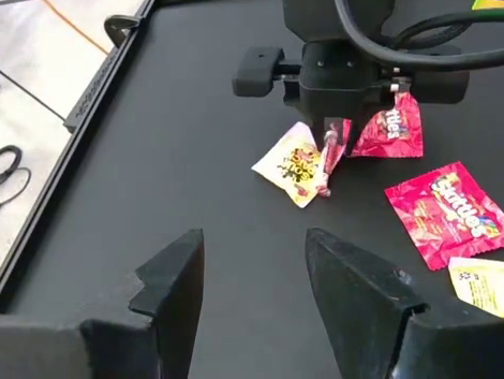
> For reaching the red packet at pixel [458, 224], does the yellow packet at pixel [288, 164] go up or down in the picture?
down
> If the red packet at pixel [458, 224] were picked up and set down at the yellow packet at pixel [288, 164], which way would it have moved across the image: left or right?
left
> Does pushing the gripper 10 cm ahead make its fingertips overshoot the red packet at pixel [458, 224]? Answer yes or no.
no
